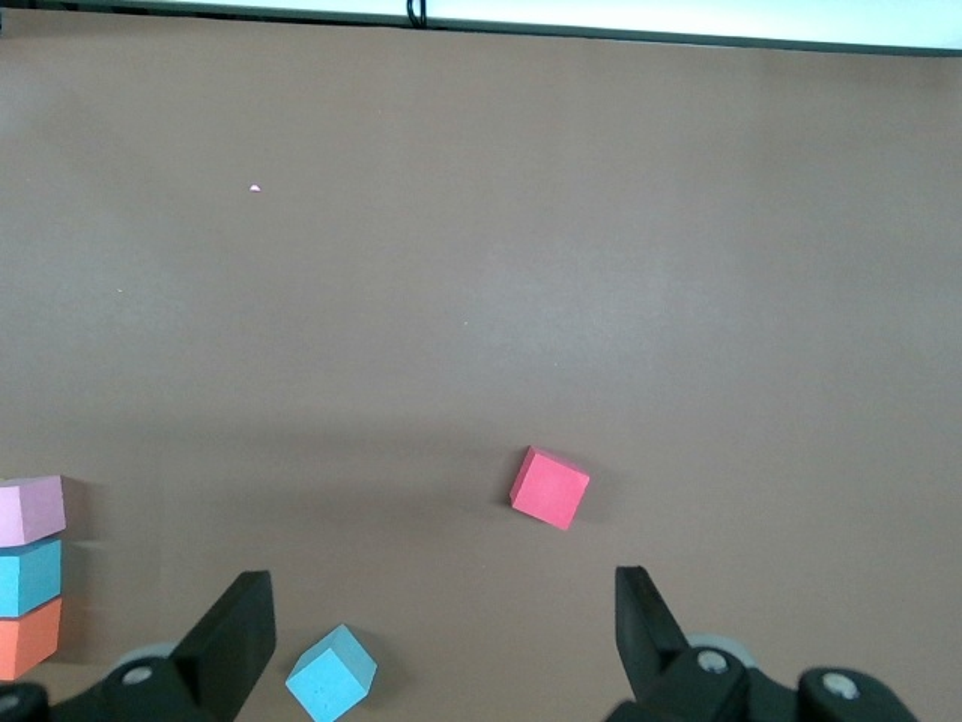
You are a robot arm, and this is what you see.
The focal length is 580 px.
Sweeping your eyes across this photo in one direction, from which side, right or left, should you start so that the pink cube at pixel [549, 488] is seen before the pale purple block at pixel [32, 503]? right
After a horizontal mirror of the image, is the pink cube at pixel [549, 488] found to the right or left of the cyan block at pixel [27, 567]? left
